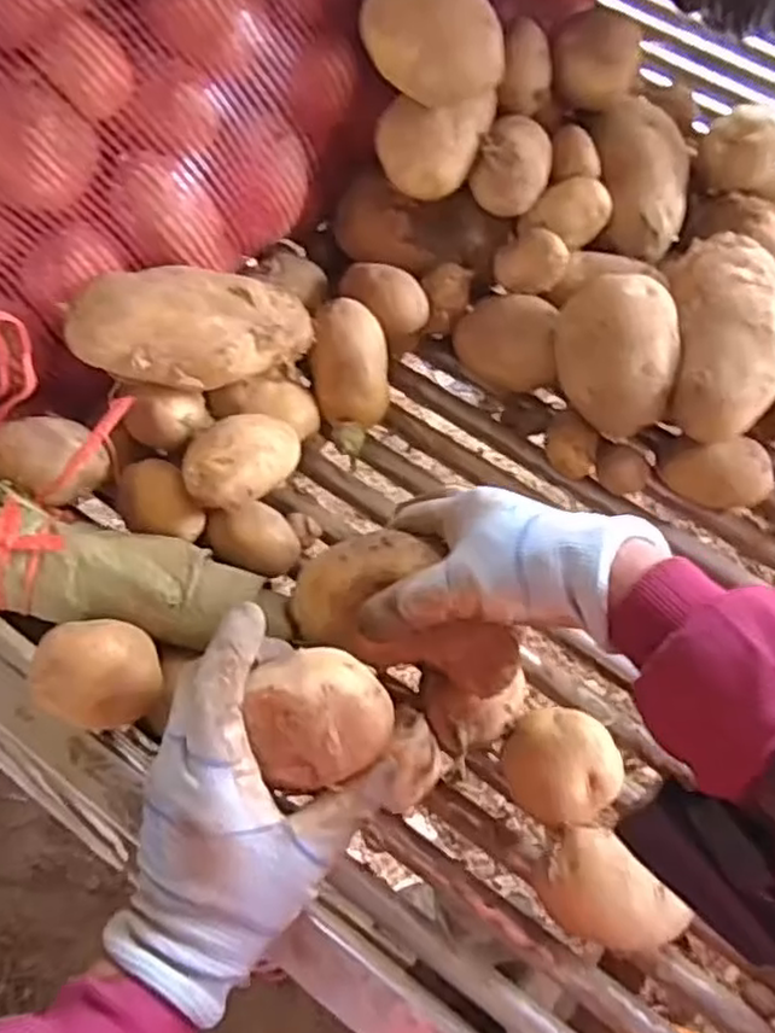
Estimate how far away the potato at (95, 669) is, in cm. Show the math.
Opposite edges: (28, 676), (163, 676)
Physical span ≈ 6.6 cm
Span in the image = 163 - 28 = 135 px
Focal length ≈ 800 px
Distance from the camera = focal length × physical span / span in the image = 800 × 6.6 / 135 = 39.1 cm
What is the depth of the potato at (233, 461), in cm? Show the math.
Opposite edges: (181, 461), (299, 461)
Physical span ≈ 6.5 cm
Span in the image = 299 - 181 = 118 px
Distance from the camera = focal length × physical span / span in the image = 800 × 6.5 / 118 = 44.1 cm
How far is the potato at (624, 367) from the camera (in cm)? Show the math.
Opposite edges: (617, 273), (617, 441)
Physical span ≈ 10.3 cm
Span in the image = 441 - 273 = 168 px
Distance from the camera = focal length × physical span / span in the image = 800 × 10.3 / 168 = 49.0 cm
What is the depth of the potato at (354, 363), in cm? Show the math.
Opposite edges: (349, 298), (352, 423)
Physical span ≈ 8.1 cm
Span in the image = √((352 - 349)² + (423 - 298)²) = 125 px
Distance from the camera = focal length × physical span / span in the image = 800 × 8.1 / 125 = 51.8 cm
